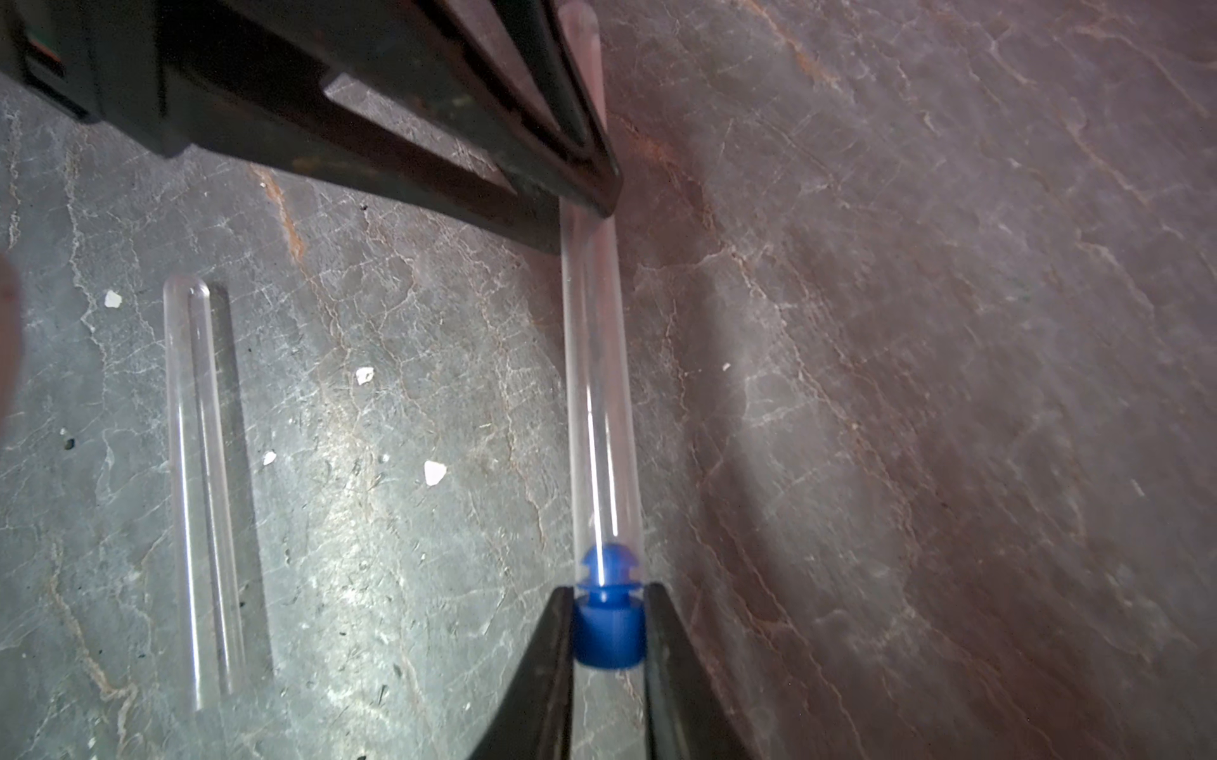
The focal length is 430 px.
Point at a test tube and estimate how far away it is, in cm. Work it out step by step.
Pixel: (209, 600)
Opposite edges: (180, 275), (218, 697)
Span in the image = sqrt((218 - 180)^2 + (697 - 275)^2) = 424 px
Real span ≈ 15.3 cm
Distance from the camera = focal length * real span / span in the image = 430 * 15.3 / 424 = 15.5 cm
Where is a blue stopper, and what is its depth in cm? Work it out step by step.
Pixel: (610, 631)
Opposite edges: (575, 606), (642, 606)
Span in the image = 642 - 575 = 67 px
Real span ≈ 1.4 cm
Distance from the camera = focal length * real span / span in the image = 430 * 1.4 / 67 = 9.0 cm
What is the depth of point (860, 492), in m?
0.163
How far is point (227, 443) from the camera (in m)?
0.165
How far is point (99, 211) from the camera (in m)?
0.195
